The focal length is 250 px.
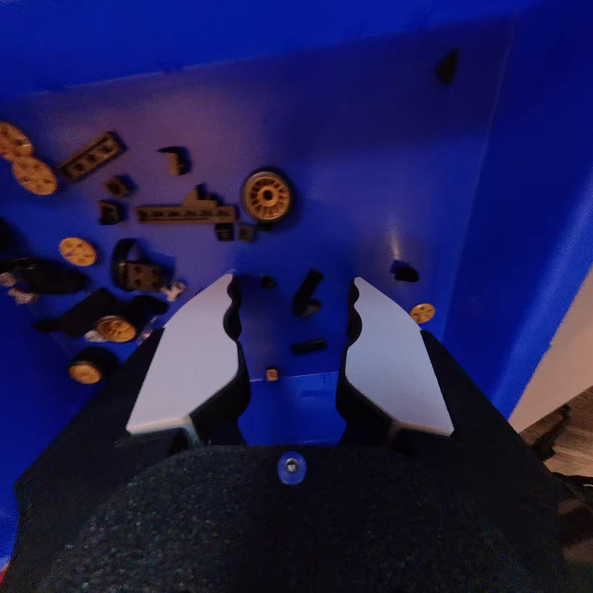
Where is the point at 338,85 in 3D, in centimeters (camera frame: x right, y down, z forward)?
(1.7, -8.5, 10.0)

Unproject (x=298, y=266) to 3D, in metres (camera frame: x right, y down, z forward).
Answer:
(0.001, -0.017, 0.143)

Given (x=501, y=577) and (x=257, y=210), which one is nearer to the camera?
(x=501, y=577)

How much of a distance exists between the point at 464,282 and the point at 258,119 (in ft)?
0.446

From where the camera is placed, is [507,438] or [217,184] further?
[217,184]

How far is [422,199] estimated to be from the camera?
0.125 meters

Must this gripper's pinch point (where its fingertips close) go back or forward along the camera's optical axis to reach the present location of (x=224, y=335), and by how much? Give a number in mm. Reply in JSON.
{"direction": "back", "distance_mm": 58}

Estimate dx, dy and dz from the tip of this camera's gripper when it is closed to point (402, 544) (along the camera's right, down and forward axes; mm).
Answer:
(18, 49, -103)

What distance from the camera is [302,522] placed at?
0.138 feet

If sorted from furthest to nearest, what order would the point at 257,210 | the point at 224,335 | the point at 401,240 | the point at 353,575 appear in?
the point at 401,240
the point at 257,210
the point at 224,335
the point at 353,575

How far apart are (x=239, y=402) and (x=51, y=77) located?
0.432 feet

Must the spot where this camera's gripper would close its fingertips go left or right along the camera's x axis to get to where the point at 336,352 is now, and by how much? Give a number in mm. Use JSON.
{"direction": "right", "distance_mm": 30}

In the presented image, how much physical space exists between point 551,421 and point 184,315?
7.244 feet

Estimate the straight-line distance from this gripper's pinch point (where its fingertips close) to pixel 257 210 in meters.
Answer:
0.045

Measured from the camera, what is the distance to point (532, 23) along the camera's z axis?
87 millimetres

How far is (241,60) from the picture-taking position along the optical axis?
0.095 meters

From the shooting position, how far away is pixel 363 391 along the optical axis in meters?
0.068

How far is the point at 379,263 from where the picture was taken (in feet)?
0.468

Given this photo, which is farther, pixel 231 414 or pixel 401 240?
pixel 401 240

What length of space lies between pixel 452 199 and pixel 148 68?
14.2 centimetres

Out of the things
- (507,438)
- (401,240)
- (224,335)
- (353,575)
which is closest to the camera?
(353,575)

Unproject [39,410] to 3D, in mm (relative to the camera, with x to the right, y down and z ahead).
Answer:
(-159, 70, 153)

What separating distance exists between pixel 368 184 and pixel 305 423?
147 millimetres

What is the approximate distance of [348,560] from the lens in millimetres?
38

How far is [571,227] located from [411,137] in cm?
6.9

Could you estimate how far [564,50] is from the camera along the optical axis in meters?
0.080

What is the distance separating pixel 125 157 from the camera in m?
0.112
